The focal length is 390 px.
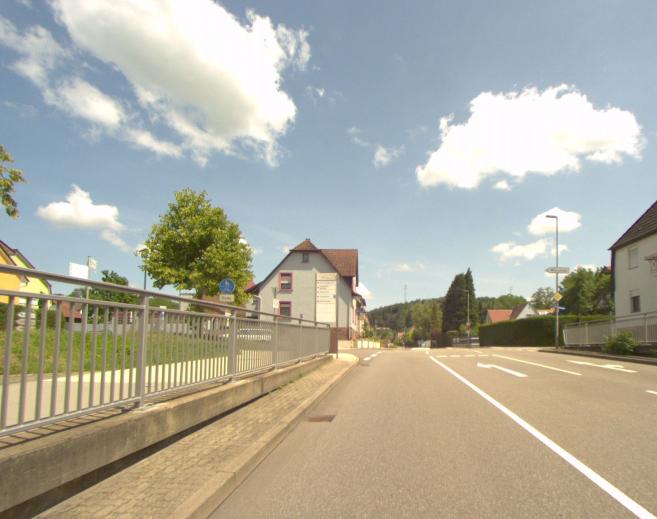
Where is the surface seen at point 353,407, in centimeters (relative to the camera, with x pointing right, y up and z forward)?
(53, -305, 779)

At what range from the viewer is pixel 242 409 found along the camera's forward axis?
6.64 m

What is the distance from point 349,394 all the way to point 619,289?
23935 mm

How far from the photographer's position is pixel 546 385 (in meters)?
9.34

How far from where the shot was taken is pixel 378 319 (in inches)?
1671

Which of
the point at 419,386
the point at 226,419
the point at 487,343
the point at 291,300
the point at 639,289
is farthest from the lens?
the point at 487,343

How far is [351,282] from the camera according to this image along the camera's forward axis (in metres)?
40.9

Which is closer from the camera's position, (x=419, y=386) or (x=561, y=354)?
(x=419, y=386)

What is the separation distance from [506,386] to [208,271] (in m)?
15.6

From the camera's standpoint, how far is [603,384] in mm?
9006

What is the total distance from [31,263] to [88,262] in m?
43.5

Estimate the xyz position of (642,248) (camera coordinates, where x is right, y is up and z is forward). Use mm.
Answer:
(19373, 884, 21793)

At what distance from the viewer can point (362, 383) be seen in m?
11.3

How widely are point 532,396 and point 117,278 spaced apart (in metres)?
63.8

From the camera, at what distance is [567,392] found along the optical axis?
26.7 ft

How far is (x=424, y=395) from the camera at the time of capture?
351 inches

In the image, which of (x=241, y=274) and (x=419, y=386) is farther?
(x=241, y=274)

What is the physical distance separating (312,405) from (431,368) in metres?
8.60

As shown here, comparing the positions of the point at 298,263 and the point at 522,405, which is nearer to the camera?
the point at 522,405

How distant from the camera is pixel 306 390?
9400 mm

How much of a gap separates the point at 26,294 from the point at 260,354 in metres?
5.27

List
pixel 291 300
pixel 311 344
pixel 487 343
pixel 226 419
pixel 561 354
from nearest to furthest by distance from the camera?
pixel 226 419, pixel 311 344, pixel 561 354, pixel 291 300, pixel 487 343

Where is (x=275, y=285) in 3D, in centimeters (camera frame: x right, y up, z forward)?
(-490, -272, 4015)
